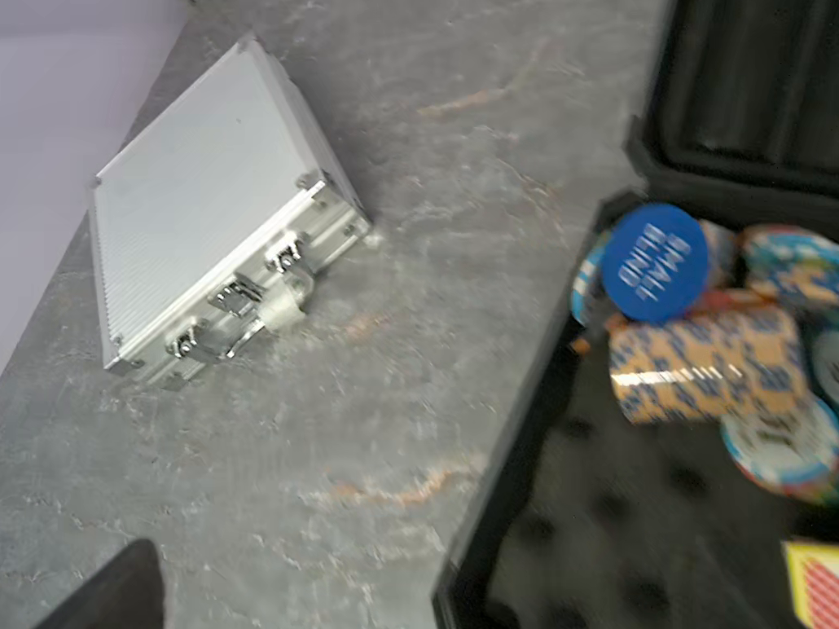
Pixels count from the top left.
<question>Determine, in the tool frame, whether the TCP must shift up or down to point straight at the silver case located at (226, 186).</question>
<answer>down</answer>
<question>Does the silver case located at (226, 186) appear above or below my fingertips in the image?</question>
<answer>above</answer>
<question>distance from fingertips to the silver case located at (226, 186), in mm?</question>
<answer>361</answer>
